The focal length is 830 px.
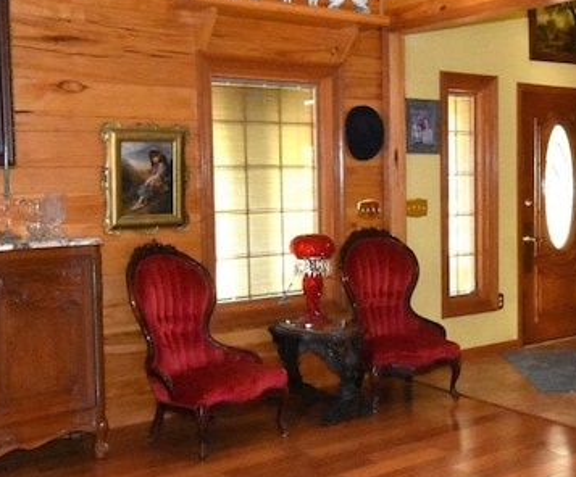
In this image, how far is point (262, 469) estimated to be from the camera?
158 inches

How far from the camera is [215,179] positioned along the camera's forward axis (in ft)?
16.8

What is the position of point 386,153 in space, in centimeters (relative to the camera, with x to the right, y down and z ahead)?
(69, -59, 579)

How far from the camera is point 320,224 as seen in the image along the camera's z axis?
18.3 ft

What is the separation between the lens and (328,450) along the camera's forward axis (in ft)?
14.1

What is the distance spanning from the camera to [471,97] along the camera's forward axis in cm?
644

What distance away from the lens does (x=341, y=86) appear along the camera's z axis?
18.2ft

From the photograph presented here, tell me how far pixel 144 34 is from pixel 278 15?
33.5 inches

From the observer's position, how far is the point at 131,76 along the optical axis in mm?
4642

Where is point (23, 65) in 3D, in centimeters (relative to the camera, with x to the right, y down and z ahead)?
(-138, -91, 427)

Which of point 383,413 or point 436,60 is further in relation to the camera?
point 436,60

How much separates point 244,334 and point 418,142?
1957 millimetres

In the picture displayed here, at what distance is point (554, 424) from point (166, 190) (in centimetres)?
256

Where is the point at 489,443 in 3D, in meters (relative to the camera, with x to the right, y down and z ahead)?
(1.05, 1.08, 4.39)

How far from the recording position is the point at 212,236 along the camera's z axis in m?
5.04

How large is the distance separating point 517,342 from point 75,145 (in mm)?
3996

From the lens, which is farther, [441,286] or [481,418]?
[441,286]

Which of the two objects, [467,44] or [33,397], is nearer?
[33,397]

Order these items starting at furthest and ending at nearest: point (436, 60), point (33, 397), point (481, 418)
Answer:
point (436, 60)
point (481, 418)
point (33, 397)

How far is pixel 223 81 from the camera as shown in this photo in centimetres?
510

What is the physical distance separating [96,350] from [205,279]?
34.1 inches

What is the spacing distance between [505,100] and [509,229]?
1020 mm

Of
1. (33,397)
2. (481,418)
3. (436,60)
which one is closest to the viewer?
(33,397)
